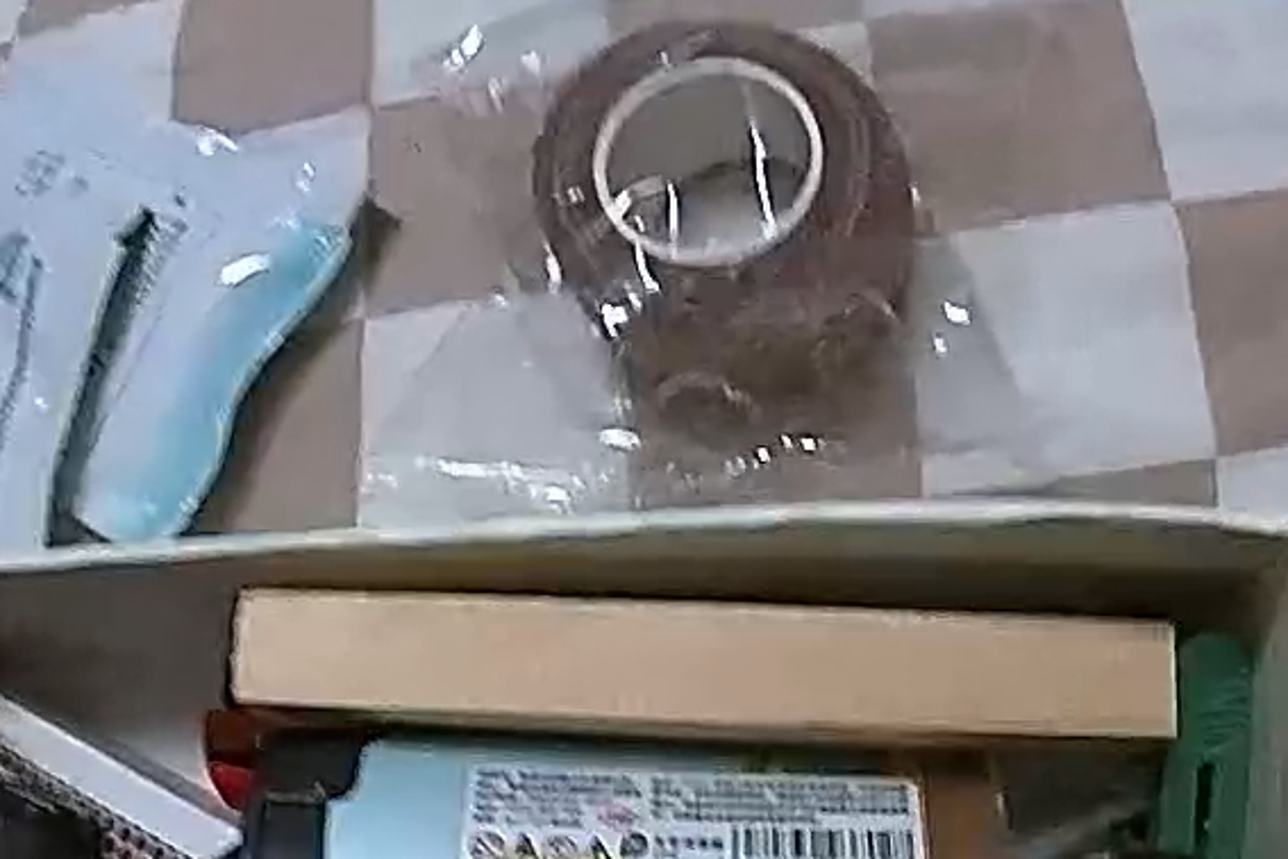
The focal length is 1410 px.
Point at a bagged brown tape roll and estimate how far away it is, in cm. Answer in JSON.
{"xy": [723, 187], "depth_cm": 16.5}
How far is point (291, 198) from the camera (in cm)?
21.0
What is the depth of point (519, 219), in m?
0.20
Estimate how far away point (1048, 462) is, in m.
0.17
